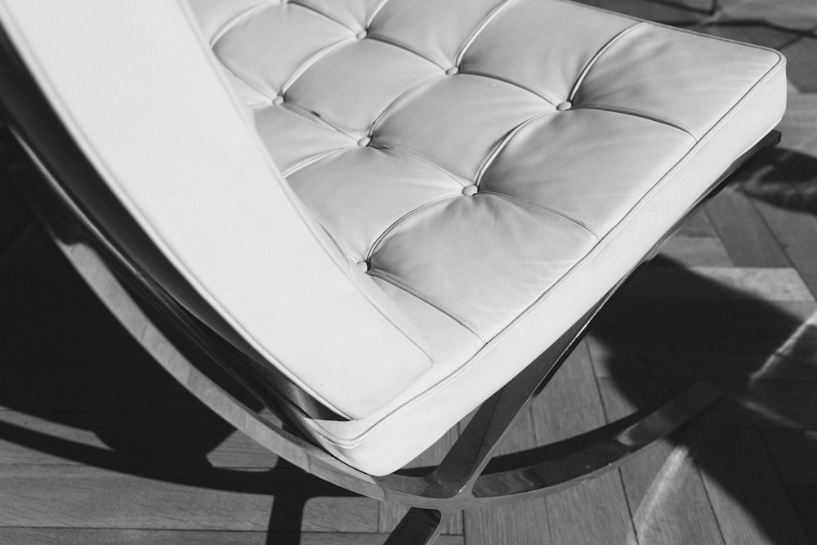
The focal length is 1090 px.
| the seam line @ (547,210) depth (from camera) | 1003 millimeters |
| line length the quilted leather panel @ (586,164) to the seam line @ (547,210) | 63 millimeters |
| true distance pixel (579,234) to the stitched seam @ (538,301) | 77 millimeters |
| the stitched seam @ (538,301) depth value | 951 millimeters |
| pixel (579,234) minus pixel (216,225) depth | 270 millimeters |
